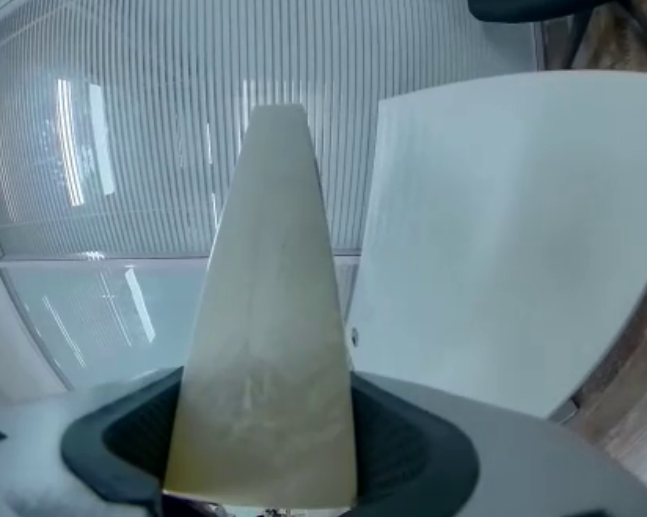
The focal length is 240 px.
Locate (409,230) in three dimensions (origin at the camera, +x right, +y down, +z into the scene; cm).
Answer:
(17.4, -5.6, 48.1)

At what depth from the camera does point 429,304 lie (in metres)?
0.419

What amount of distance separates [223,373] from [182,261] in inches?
27.73

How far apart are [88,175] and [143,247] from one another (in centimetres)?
29.7

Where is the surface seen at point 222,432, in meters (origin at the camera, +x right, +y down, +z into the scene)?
(-0.030, 0.057, 0.063)

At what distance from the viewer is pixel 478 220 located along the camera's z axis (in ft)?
0.997

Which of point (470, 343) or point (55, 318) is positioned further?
point (55, 318)

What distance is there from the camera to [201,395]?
6.8cm

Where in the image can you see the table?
[519,234]

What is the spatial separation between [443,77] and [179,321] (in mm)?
1190

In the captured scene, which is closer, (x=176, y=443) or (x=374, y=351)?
(x=176, y=443)

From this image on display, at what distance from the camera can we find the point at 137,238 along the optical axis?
603 millimetres

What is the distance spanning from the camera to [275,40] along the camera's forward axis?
18.09 inches

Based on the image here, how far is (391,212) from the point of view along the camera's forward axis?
0.544 metres

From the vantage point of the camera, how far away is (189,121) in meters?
0.500

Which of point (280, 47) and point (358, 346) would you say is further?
point (358, 346)

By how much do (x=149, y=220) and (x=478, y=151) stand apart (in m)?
0.795

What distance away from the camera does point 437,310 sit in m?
0.397
